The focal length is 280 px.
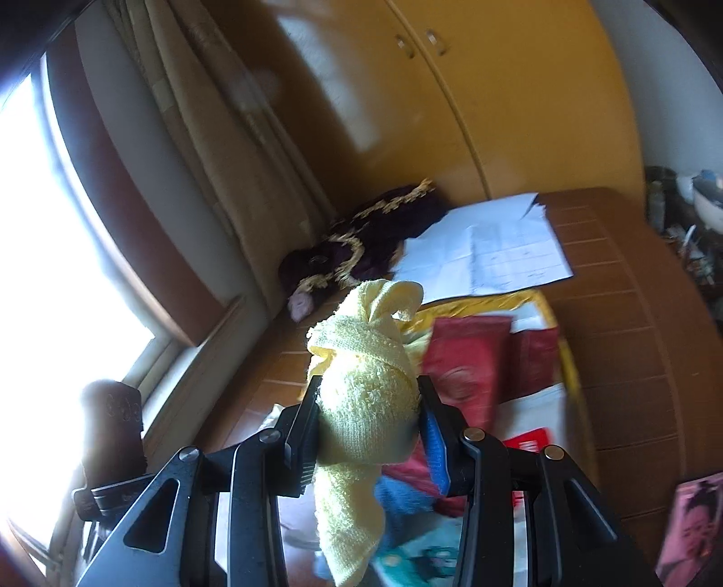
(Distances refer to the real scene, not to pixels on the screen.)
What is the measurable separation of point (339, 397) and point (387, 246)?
48.0 centimetres

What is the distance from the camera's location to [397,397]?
0.093 meters

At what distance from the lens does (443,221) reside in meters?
0.574

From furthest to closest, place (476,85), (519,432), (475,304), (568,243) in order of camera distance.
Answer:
1. (476,85)
2. (568,243)
3. (475,304)
4. (519,432)

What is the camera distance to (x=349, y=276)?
53.6 centimetres

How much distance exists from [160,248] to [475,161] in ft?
2.191

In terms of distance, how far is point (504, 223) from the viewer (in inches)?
18.06

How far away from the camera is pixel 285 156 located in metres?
0.605

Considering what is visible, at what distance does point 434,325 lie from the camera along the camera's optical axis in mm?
278

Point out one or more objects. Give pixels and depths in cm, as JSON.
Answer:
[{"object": "curtain", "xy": [204, 136], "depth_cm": 38.3}, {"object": "red packet", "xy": [466, 361], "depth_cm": 21.2}, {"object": "yellow towel", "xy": [366, 398], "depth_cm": 8.9}]

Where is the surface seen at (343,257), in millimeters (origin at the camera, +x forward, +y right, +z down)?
(540, -50, -105)

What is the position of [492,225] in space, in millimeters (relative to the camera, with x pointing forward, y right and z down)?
(472, 234, -161)

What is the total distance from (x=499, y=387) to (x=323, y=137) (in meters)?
0.668

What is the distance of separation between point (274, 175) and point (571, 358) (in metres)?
0.635

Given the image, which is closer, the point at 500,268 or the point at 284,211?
the point at 500,268

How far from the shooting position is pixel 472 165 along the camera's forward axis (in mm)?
525

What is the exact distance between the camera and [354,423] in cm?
8.7

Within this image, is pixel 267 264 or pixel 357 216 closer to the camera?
pixel 267 264
